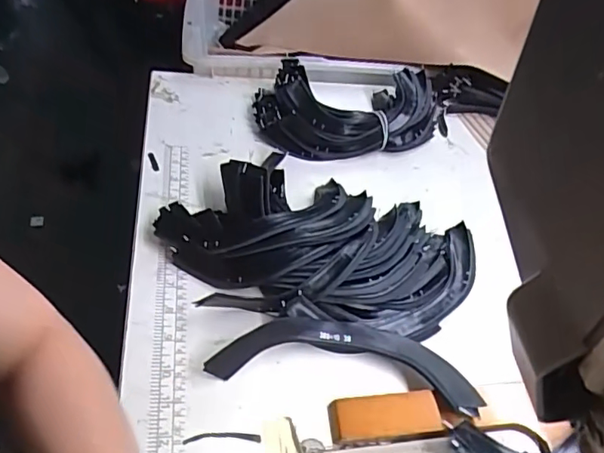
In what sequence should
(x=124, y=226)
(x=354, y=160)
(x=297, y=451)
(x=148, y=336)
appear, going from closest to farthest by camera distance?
(x=297, y=451), (x=148, y=336), (x=354, y=160), (x=124, y=226)

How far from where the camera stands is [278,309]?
1.467ft

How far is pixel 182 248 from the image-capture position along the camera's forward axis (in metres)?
0.468

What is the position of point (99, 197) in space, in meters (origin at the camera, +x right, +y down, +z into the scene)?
(-0.571, -0.082, 1.549)

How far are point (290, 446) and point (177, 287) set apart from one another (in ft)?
0.520

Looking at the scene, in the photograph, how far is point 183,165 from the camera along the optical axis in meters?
0.541

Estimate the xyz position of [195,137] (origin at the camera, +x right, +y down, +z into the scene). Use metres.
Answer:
(-0.108, -0.090, 0.557)

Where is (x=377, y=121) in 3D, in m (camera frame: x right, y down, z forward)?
(0.077, -0.108, 0.563)

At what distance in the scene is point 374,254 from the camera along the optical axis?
469 mm

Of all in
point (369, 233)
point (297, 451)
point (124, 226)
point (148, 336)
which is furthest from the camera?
point (124, 226)

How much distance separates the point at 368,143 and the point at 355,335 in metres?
0.220

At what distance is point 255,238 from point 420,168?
8.63 inches

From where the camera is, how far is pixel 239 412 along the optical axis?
1.318 feet

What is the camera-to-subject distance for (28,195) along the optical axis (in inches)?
63.77

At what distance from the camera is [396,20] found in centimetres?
53.5

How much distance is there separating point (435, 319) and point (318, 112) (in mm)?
239

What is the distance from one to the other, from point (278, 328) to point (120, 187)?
1.215 m

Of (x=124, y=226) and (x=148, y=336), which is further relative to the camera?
(x=124, y=226)

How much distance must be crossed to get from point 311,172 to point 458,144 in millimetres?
178

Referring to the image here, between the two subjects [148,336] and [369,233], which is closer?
[148,336]

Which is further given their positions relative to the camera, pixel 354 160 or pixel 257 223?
pixel 354 160

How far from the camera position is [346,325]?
0.445m

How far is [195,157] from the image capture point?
1.801 ft
